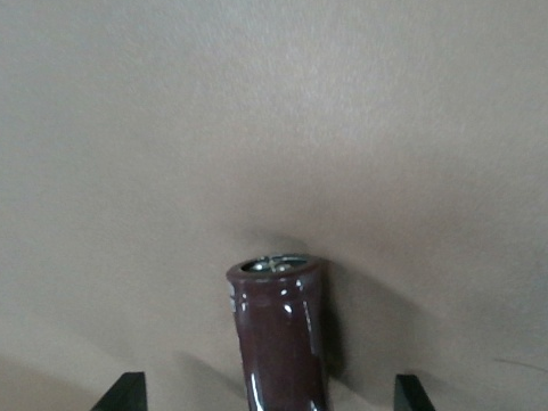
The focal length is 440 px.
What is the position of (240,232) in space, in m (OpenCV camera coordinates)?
(-0.011, 0.010, 0.155)

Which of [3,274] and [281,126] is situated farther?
[3,274]

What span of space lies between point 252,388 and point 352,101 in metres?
0.094

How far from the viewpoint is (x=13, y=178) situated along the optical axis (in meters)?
0.176

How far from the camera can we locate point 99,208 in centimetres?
16.8

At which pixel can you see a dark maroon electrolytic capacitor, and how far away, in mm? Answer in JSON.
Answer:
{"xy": [284, 354], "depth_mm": 126}

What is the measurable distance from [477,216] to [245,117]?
8.1 centimetres

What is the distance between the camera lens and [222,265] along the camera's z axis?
0.158 meters

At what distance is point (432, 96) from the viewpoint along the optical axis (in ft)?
0.437

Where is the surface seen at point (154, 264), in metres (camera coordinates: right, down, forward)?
(-0.044, 0.022, 0.165)

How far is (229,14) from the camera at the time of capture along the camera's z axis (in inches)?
5.76

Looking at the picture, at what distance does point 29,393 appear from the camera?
0.189 metres

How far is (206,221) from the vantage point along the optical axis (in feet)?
0.516

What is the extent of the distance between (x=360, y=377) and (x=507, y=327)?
0.170 feet

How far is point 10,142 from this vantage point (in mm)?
174

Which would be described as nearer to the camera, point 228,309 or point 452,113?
point 452,113

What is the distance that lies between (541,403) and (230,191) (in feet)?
0.410

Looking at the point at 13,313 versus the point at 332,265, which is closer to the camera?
the point at 332,265
